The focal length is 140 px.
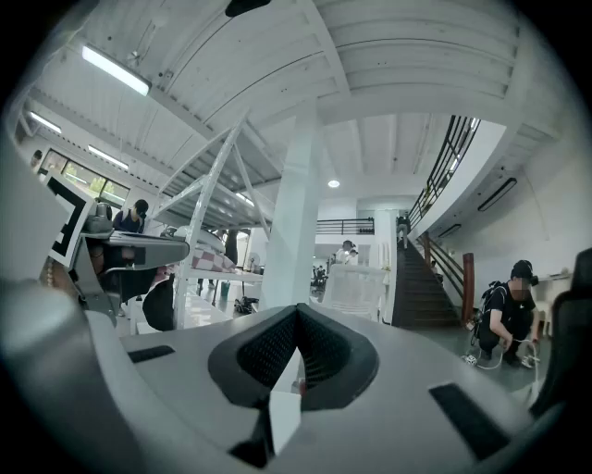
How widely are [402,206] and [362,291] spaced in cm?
569.6

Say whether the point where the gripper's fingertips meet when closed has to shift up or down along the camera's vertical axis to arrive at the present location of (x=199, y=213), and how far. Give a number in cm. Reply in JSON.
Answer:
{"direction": "up", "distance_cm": 14.6}

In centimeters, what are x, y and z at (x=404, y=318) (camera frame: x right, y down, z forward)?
(181.0, 139.2, 185.2)

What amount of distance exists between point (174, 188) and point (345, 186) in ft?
18.996

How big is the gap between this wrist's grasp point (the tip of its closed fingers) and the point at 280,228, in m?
0.741

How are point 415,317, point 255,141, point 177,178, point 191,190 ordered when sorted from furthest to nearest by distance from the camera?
1. point 415,317
2. point 177,178
3. point 255,141
4. point 191,190

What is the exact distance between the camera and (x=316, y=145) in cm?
101.6

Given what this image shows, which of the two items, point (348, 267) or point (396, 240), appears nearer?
point (348, 267)

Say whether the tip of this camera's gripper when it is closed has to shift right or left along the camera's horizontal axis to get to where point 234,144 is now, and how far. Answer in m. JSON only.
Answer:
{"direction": "left", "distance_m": 0.318}

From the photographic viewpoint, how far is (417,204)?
3.917 meters

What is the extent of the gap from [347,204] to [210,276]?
631.8cm

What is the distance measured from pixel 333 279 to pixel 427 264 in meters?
3.852

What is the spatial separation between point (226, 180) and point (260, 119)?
38.61 inches

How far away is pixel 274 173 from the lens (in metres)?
1.093

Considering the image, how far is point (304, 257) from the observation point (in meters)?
0.817

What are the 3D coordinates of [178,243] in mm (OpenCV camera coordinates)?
(-140, 7, 134)

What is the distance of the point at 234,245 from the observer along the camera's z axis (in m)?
1.712

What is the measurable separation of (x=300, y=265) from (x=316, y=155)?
0.836m

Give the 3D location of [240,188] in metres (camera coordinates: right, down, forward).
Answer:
(-0.613, -0.522, 1.396)

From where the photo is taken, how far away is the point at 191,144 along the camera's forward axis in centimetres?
177.4

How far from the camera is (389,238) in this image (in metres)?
2.270

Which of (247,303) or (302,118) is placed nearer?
(302,118)

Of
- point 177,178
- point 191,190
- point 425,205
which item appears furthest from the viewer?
point 425,205

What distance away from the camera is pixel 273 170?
1.062 metres

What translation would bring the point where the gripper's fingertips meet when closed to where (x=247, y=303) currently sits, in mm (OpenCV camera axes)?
(-827, 1029, 2002)

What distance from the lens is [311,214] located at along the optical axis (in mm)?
898

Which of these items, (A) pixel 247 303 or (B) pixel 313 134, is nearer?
(B) pixel 313 134
